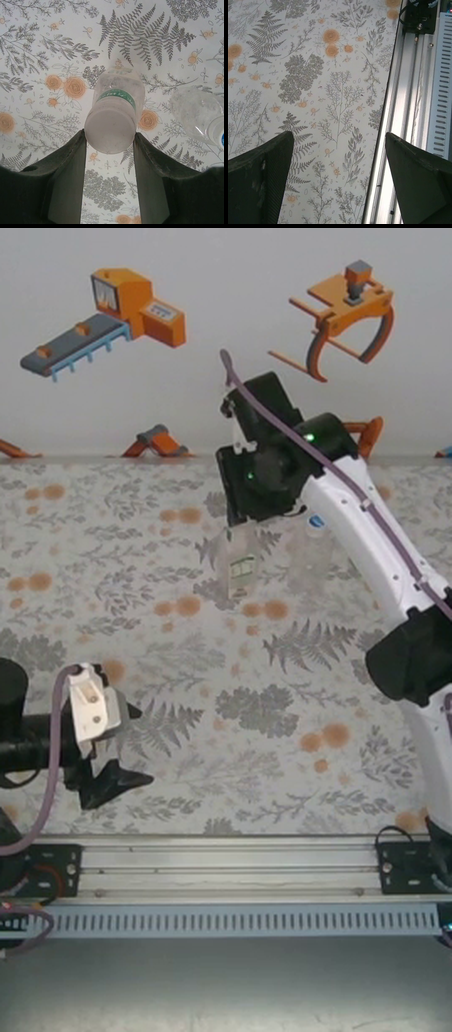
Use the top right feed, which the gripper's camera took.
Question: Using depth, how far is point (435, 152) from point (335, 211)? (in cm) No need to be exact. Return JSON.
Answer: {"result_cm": 21}

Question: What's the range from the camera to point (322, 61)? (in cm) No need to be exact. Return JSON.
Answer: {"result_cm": 41}

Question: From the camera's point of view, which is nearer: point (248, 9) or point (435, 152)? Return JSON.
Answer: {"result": "point (435, 152)"}

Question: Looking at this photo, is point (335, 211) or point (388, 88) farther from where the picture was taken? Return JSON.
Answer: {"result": "point (388, 88)"}

